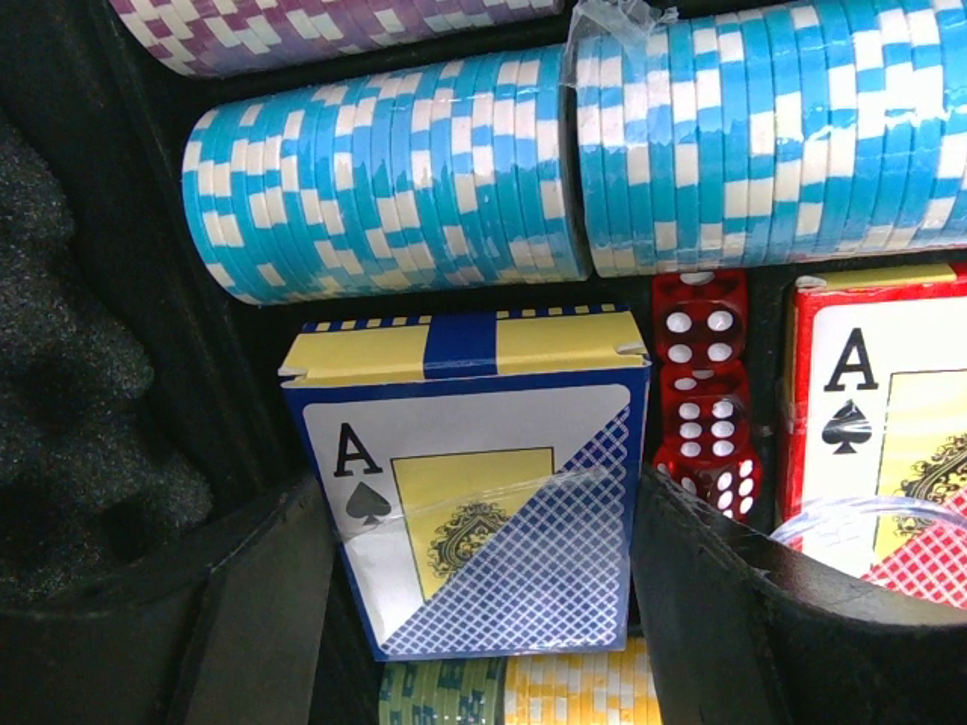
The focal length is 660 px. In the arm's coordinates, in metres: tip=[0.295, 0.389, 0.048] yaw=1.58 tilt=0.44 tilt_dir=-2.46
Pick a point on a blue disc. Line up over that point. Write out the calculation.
Blue disc: pixel (786, 76)
Where the gripper would land: (485, 487)
Error right in the image ≈ 0.046 m
Error up in the image ≈ 0.086 m
Image right, in the arm's axes = (cos(yaw), sin(yaw)) = (cos(1.58), sin(1.58)) = (-0.009, 1.000)
Image up, in the arm's axes = (-sin(yaw), cos(yaw)) = (-1.000, -0.009)
Move = error right * image right + error up * image up = 0.046 * (-0.009, 1.000) + 0.086 * (-1.000, -0.009) = (-0.086, 0.045) m
Target = tip + move = (0.295, 0.389) + (-0.086, 0.045) = (0.209, 0.434) m
Length of the move = sqrt((-0.086)^2 + 0.045^2) = 0.097 m
Lined up already (within 0.02 m)? 0.097 >= 0.02, so no
